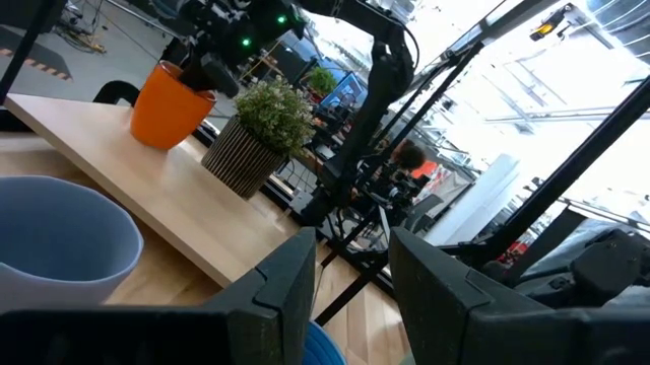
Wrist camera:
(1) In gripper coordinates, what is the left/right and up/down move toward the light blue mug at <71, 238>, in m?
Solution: 0.180 left, then 0.052 down
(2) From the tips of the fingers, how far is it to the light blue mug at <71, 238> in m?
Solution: 0.210
